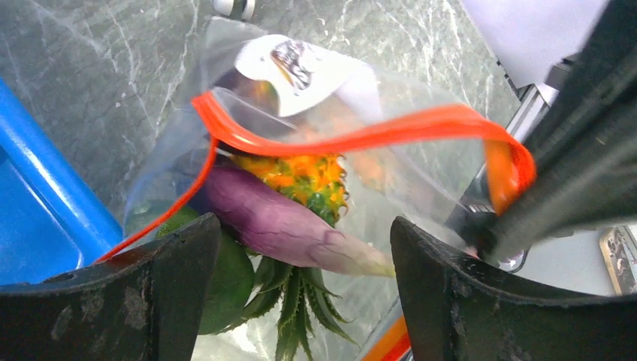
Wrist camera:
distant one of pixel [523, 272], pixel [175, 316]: pixel [523, 272]
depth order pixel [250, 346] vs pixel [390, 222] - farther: pixel [390, 222]
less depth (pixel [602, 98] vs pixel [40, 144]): pixel [602, 98]
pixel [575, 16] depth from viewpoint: 50.6 cm
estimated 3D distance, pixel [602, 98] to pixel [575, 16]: 59.6 cm
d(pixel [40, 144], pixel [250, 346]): 24.9 cm
